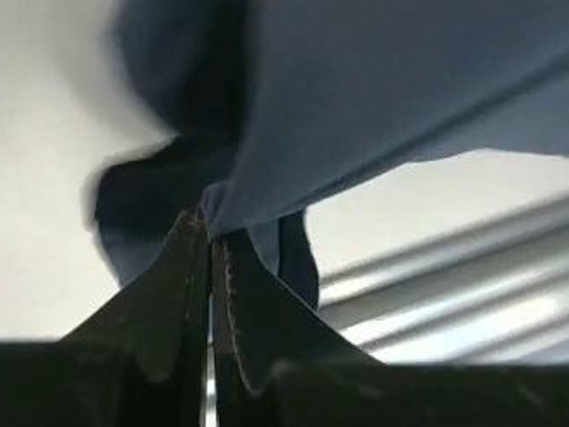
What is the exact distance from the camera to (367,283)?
34.8 centimetres

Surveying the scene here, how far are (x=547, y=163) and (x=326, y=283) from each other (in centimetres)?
13.3

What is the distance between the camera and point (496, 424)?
0.112 ft

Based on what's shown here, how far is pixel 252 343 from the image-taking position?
7.8 cm

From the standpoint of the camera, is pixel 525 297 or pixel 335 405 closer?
pixel 335 405

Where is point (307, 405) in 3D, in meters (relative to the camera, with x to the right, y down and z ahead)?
(0.001, 0.009, 0.034)

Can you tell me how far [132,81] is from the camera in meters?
0.25

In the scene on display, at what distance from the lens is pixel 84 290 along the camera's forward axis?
0.943 ft

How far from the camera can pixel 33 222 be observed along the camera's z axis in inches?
10.44

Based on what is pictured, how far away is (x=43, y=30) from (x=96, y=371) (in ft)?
0.75

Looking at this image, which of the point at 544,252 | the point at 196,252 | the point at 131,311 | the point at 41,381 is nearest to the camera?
the point at 41,381

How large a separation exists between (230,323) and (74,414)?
0.177 feet

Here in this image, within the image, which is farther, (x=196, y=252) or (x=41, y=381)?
(x=196, y=252)

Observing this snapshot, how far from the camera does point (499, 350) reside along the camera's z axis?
0.119 feet

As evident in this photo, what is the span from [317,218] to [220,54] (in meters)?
0.10

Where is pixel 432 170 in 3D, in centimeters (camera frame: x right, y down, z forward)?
(7.1, -2.1, 33.4)

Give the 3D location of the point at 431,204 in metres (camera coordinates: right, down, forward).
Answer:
(0.072, -0.005, 0.343)

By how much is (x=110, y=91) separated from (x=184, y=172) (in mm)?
50

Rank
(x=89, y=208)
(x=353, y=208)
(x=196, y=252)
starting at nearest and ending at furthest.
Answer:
(x=196, y=252), (x=89, y=208), (x=353, y=208)

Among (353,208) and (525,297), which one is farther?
(525,297)

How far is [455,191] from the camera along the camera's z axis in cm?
34.6

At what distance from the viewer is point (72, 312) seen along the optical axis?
0.29 metres

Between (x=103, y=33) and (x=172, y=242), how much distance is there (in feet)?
0.50
